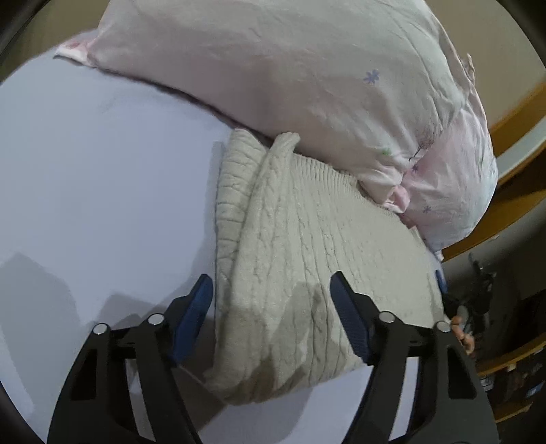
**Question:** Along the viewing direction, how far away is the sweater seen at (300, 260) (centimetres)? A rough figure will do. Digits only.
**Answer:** 14

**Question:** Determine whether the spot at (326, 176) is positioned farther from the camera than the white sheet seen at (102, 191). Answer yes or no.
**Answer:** yes

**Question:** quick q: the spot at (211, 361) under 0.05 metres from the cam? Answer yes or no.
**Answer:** no

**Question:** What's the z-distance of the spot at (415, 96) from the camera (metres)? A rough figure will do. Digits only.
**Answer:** 0.20

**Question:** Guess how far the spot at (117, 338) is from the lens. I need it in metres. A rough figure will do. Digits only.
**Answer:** 0.06

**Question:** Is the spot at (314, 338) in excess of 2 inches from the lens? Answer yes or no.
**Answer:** yes

